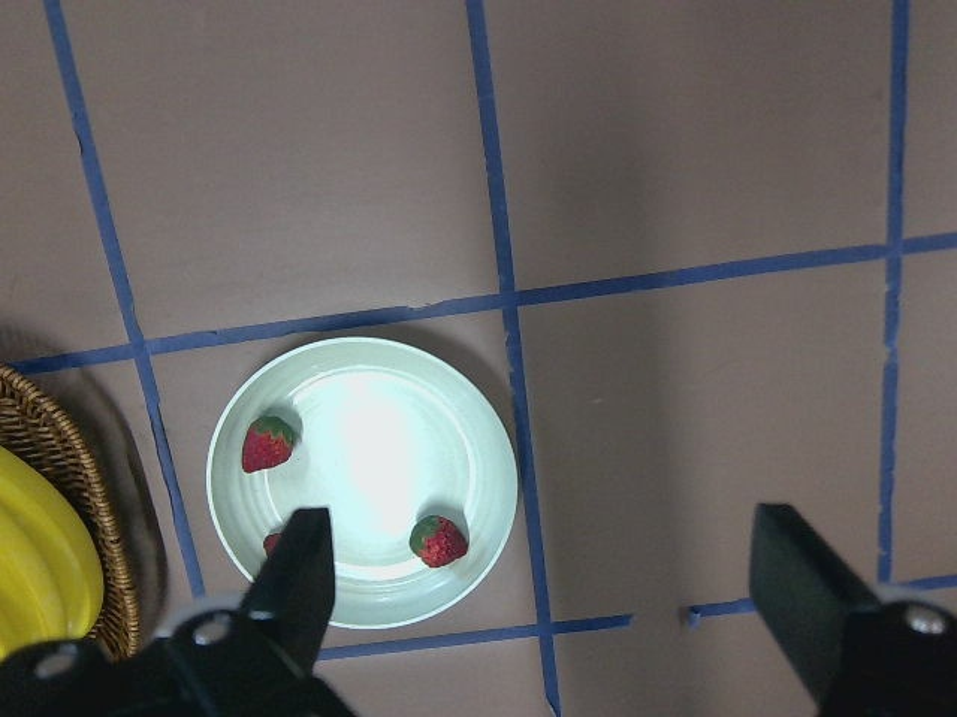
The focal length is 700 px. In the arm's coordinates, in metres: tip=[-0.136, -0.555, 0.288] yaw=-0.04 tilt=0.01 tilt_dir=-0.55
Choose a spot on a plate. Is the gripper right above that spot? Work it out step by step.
Plate: pixel (399, 444)
Spot straight below the gripper: (513, 320)
Offset right in the image ≈ -0.074 m
Offset up in the image ≈ -0.079 m
Image right, in the arm's axes = (cos(yaw), sin(yaw)) = (cos(-0.04), sin(-0.04)) = (0.999, -0.040)
Image up, in the arm's axes = (-sin(yaw), cos(yaw)) = (0.040, 0.999)
Move = offset right × image right + offset up × image up = -0.074 × (0.999, -0.040) + (-0.079) × (0.040, 0.999) = (-0.077, -0.076) m
Target = tip + move = (-0.136, -0.555) + (-0.077, -0.076) = (-0.213, -0.631) m
Distance to move = √((-0.077)² + (-0.076)²) = 0.108 m
Lined up (within 0.02 m)? 0.108 ≥ 0.02, so no
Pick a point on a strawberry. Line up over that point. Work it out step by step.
Strawberry: pixel (437, 538)
Spot straight below the gripper: (513, 320)
Offset right in the image ≈ -0.051 m
Offset up in the image ≈ -0.137 m
Image right, in the arm's axes = (cos(yaw), sin(yaw)) = (cos(-0.04), sin(-0.04)) = (0.999, -0.040)
Image up, in the arm's axes = (-sin(yaw), cos(yaw)) = (0.040, 0.999)
Move = offset right × image right + offset up × image up = -0.051 × (0.999, -0.040) + (-0.137) × (0.040, 0.999) = (-0.056, -0.135) m
Target = tip + move = (-0.136, -0.555) + (-0.056, -0.135) = (-0.192, -0.690) m
Distance to move = √((-0.056)² + (-0.135)²) = 0.146 m
Lined up before moving (within 0.02 m)? 0.146 ≥ 0.02, so no
